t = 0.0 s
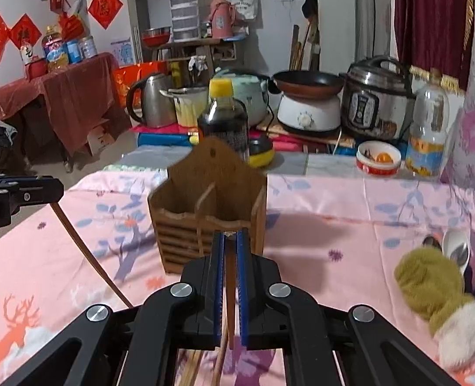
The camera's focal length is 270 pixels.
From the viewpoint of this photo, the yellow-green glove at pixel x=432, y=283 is 10.6 in away.
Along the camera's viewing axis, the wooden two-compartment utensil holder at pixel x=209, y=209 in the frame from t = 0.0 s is 13.8 in out.
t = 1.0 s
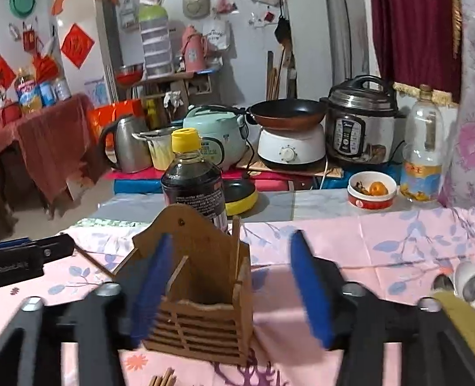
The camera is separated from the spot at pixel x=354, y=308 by 3.0 in.
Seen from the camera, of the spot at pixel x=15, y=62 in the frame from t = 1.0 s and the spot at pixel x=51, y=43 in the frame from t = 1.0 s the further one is the spot at pixel x=51, y=43 in the frame from t = 1.0 s.
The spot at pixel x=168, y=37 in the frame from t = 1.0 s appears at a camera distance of 71.4 in.
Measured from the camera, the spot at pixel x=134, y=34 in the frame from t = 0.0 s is 77.6 in away.
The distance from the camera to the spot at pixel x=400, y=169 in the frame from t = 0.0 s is 23.7 in.
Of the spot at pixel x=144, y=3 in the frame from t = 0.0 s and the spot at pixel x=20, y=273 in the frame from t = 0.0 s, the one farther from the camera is the spot at pixel x=144, y=3 in the frame from t = 0.0 s.
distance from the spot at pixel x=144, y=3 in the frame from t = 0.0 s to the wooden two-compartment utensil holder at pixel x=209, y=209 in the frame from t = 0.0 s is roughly 101.6 in
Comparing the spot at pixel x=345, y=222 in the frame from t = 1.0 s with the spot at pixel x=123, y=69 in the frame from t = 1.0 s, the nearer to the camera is the spot at pixel x=345, y=222 in the frame from t = 1.0 s.
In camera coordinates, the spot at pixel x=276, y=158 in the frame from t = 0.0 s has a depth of 30.2 in.
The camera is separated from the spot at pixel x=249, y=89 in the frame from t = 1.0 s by 89.3 in.
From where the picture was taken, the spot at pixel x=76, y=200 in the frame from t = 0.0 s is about 22.7 in away.
